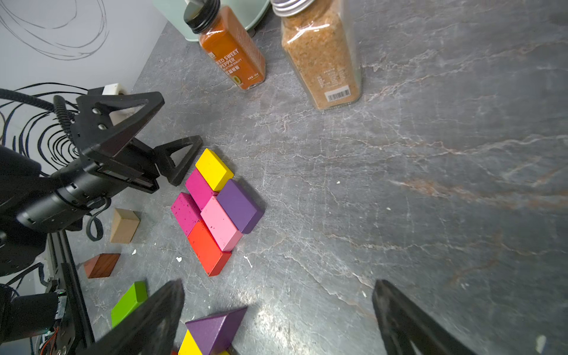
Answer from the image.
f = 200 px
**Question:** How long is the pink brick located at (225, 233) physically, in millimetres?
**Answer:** It's about 61 mm long.

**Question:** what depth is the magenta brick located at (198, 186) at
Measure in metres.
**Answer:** 0.269 m.

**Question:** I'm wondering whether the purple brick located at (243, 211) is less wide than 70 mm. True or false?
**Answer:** true

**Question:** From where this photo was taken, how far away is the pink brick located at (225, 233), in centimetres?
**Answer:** The camera is 22.2 cm from the pink brick located at (225, 233).

